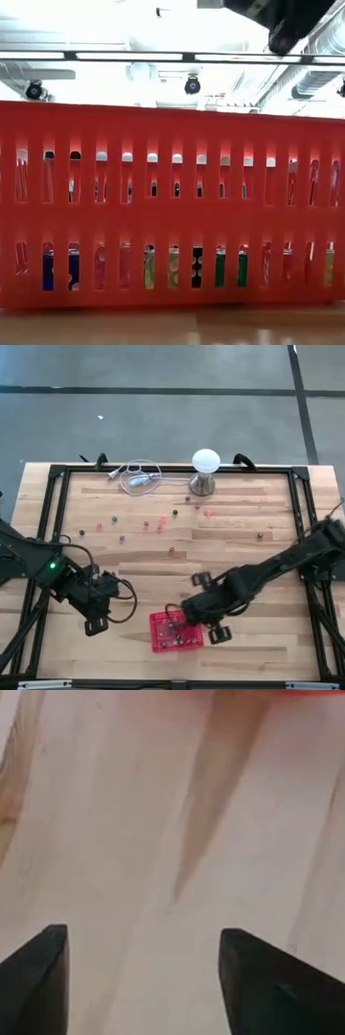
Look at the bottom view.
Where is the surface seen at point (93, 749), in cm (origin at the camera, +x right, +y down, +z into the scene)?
(-4.0, -5.6, 25.6)

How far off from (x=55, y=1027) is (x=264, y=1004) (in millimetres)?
35

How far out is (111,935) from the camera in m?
0.266

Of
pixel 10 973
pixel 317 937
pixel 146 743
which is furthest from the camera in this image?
pixel 317 937

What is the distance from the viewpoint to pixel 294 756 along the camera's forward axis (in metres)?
0.294

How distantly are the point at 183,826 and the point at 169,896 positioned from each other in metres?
0.037

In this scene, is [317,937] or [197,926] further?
[317,937]

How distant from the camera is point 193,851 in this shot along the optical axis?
278 millimetres

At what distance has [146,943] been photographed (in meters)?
0.272

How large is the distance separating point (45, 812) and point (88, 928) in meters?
0.063

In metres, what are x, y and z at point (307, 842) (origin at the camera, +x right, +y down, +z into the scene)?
(0.073, -0.011, 0.301)

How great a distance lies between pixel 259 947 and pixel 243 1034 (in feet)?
0.052

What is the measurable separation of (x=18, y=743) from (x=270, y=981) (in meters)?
0.199

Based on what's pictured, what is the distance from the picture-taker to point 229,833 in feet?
0.932

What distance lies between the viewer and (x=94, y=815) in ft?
0.849

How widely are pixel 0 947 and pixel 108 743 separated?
0.378 feet

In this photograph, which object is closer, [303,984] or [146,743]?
[303,984]

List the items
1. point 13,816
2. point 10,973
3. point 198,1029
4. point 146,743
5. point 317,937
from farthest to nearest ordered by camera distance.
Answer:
point 317,937 > point 198,1029 > point 146,743 > point 13,816 > point 10,973

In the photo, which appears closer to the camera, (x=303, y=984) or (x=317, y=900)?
(x=303, y=984)

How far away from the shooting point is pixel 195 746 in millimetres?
274

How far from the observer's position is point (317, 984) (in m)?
0.081

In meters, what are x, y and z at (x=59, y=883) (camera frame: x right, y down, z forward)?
(-0.057, 0.011, 0.255)

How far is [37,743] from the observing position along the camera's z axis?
0.809ft
